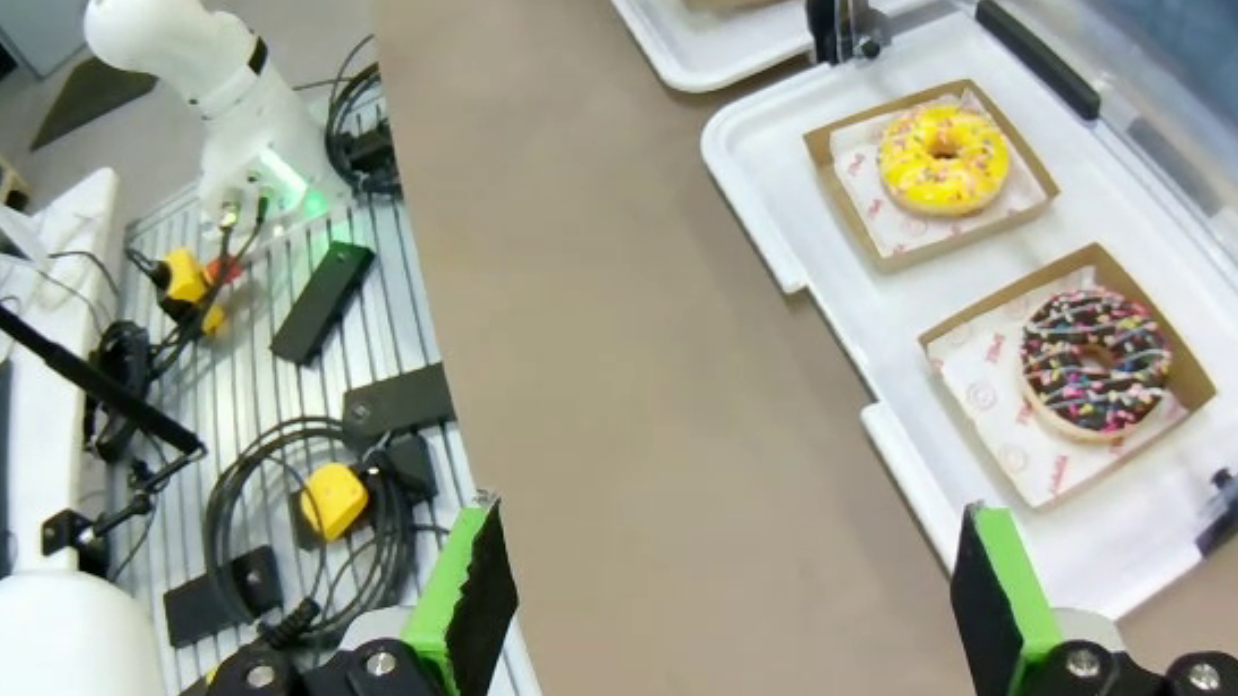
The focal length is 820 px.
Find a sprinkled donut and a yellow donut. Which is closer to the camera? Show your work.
Sprinkled donut: pixel (1094, 350), depth: about 43.6 cm
Yellow donut: pixel (944, 153), depth: about 55.7 cm
Comparison: 43.6 < 55.7
Answer: sprinkled donut
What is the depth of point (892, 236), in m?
0.554
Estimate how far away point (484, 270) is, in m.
0.625
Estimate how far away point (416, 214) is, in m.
0.679
